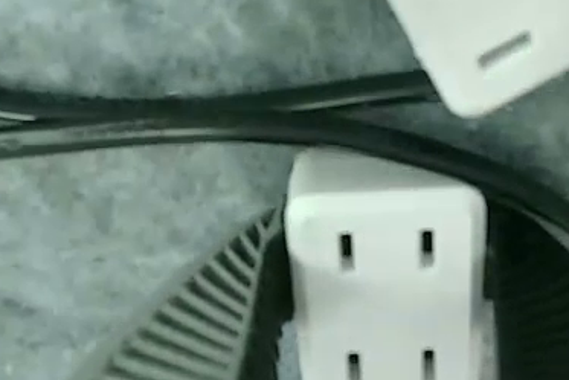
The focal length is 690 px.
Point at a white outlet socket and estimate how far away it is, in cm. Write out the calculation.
Pixel: (386, 327)
Opposite edges: (295, 297), (483, 305)
Apparent span = √((483 - 295)² + (305 - 297)²) = 188 px
Real span ≈ 3.0 cm
Depth = focal length × real span / apparent span = 690 × 3.0 / 188 = 11.0 cm
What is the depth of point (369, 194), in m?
0.103
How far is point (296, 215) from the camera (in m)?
0.103
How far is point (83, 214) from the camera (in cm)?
12.6
